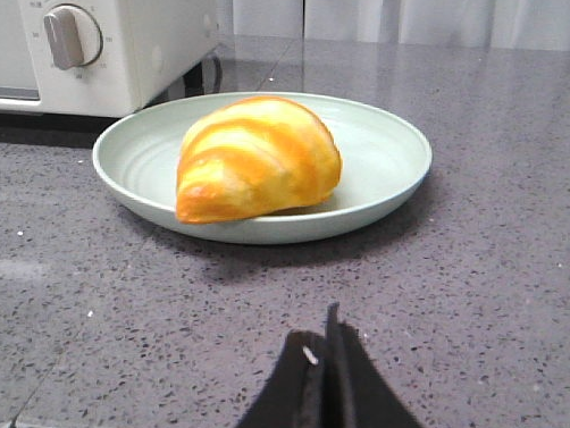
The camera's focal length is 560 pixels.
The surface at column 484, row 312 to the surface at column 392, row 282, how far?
4.2 centimetres

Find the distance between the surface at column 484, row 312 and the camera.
23.8 centimetres

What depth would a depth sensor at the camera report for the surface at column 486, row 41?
69.7 centimetres

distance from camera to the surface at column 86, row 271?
26.5 centimetres

